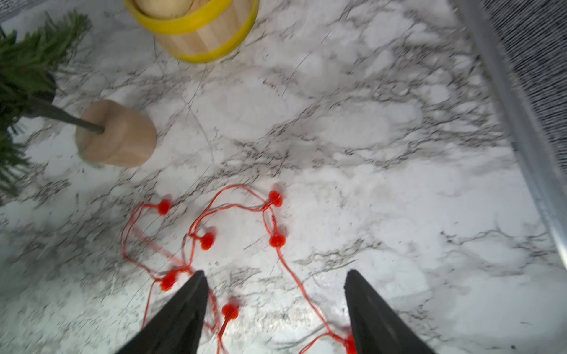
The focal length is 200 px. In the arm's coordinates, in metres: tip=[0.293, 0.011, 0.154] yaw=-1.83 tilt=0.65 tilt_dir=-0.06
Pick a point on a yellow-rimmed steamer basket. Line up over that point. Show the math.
Yellow-rimmed steamer basket: pixel (201, 36)
Spot straight below the gripper: (294, 240)
Error right in the picture ≈ -0.108 m
Error up in the picture ≈ 0.225 m
Picture right, in the arm's axes = (cos(yaw), sin(yaw)) = (cos(-1.83), sin(-1.83)) = (-0.256, -0.967)
Picture up, in the arm's axes = (-sin(yaw), cos(yaw)) = (0.967, -0.256)
Move = error right · picture right + error up · picture up = -0.108 · (-0.256, -0.967) + 0.225 · (0.967, -0.256) = (0.245, 0.047) m
New position = tip + move = (0.293, 0.011) + (0.245, 0.047) = (0.538, 0.058) m
Distance to move = √(0.245² + 0.047²) = 0.249 m
Lined up before the move (within 0.02 m)? 0.249 ≥ 0.02, so no
